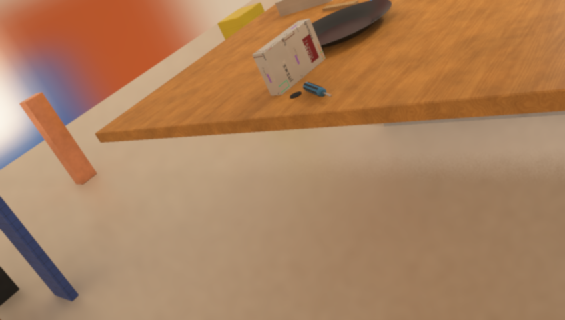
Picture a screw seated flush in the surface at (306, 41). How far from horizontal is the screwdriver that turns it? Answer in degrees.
0

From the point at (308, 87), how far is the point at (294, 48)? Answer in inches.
4.7

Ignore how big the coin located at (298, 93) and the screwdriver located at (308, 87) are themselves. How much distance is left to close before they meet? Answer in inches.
0.3

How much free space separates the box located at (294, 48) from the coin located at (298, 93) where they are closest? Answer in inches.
1.1

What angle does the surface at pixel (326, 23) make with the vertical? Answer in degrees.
68

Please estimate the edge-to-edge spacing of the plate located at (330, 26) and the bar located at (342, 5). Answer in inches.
3.1

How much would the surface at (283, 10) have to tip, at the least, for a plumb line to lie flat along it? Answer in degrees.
0

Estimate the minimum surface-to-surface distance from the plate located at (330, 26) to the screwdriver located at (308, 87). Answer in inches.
6.6

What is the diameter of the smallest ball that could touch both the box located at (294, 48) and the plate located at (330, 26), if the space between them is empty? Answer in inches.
0.7

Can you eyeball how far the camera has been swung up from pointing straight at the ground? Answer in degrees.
65

